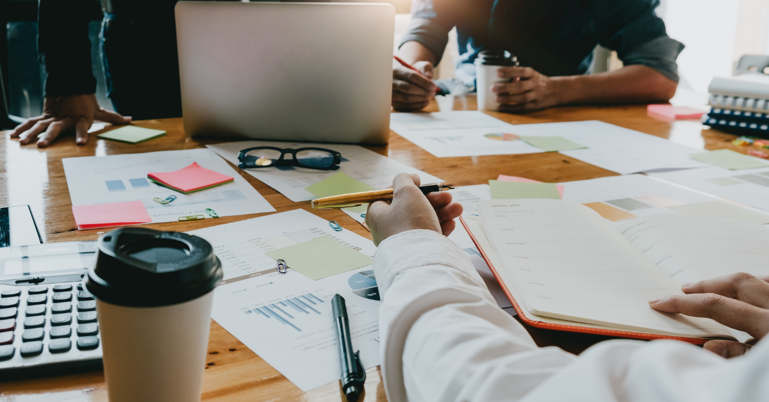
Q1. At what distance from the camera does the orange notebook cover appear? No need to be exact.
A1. 50 centimetres

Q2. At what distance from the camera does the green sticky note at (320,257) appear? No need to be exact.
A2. 62 centimetres

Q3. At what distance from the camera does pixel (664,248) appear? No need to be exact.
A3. 63 centimetres

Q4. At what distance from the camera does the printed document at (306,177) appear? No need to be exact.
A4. 86 centimetres

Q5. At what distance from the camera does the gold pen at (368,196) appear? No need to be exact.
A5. 63 centimetres

